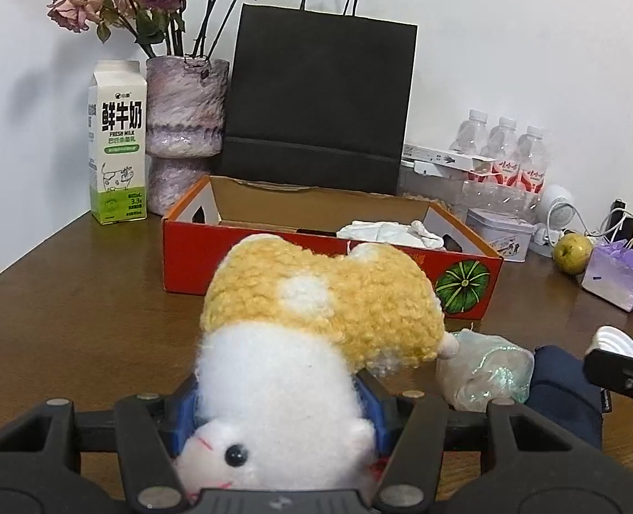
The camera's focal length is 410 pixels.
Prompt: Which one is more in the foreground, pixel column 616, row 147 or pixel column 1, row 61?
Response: pixel column 1, row 61

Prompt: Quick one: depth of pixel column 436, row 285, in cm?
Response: 38.6 centimeters

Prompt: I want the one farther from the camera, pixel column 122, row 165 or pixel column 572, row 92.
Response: pixel column 572, row 92

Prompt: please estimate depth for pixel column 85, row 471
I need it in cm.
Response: 17.3 centimeters

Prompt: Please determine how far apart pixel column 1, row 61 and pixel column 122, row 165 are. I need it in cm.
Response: 43.0 centimeters

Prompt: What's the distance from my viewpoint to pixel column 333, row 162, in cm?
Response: 57.8 centimeters

